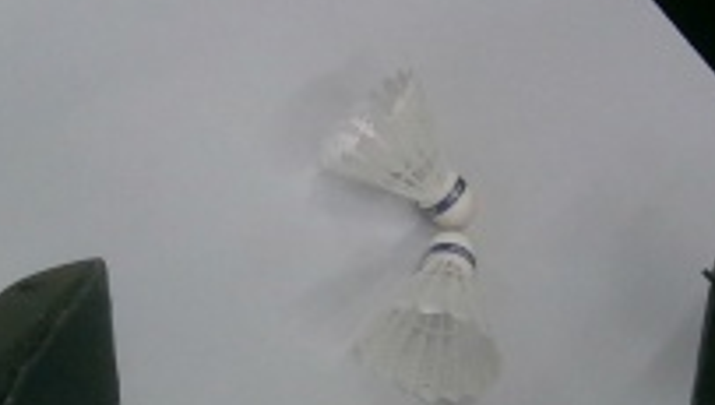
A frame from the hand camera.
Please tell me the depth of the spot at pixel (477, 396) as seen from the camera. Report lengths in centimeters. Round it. 37 centimeters
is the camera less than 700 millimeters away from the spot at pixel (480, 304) yes
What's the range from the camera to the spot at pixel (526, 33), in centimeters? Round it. 49 centimeters
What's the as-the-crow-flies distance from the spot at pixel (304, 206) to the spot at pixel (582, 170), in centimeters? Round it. 18 centimeters
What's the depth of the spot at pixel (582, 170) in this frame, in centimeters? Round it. 46 centimeters
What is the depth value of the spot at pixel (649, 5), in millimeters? 559 millimeters
